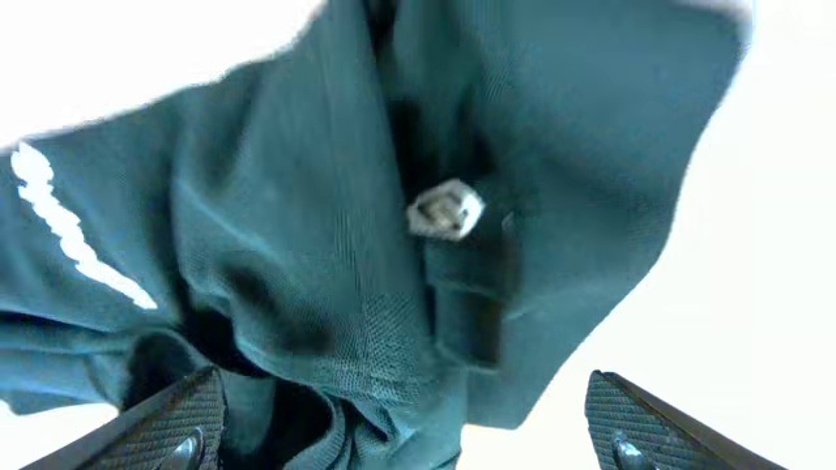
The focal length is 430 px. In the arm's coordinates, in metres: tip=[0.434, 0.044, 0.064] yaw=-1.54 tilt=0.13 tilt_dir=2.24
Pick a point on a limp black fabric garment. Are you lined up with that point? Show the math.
Limp black fabric garment: at (393, 353)
Going straight down, the gripper lands at: (421, 335)
Error right in the picture ≈ -0.007 m
Error up in the picture ≈ -0.005 m
Picture right, in the arm's axes = (cos(yaw), sin(yaw)) = (cos(-1.54), sin(-1.54)) = (0.031, -1.000)
Picture up, in the arm's axes = (-sin(yaw), cos(yaw)) = (1.000, 0.031)
Move = error right × picture right + error up × picture up = -0.007 × (0.031, -1.000) + (-0.005) × (1.000, 0.031) = (-0.005, 0.007) m
Goal = tip + move = (0.434, 0.044) + (-0.005, 0.007) = (0.429, 0.051) m
Length of the move = √((-0.005)² + 0.007²) = 0.009 m
Lined up (within 0.02 m)? 0.009 < 0.02, so yes
